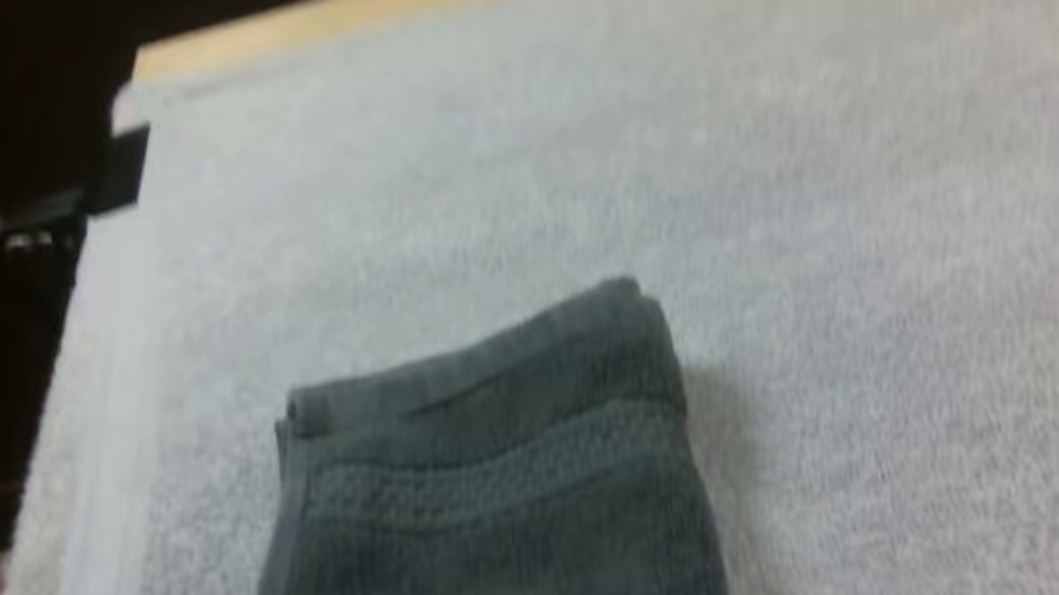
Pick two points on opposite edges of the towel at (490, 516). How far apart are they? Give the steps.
Real size ≈ 12.0 cm
Edges: (266, 561), (698, 476)
Size in the image = sqrt((698 - 266)^2 + (561 - 476)^2) = 440 px
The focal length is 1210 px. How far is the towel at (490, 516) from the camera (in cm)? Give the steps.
Depth = focal length * real size / size in the image = 1210 * 12.0 / 440 = 33.0 cm
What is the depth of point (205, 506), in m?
0.40
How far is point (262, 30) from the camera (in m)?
0.58
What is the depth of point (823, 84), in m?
0.44
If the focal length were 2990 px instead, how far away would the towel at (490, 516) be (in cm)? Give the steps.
Depth = focal length * real size / size in the image = 2990 * 12.0 / 440 = 81.5 cm
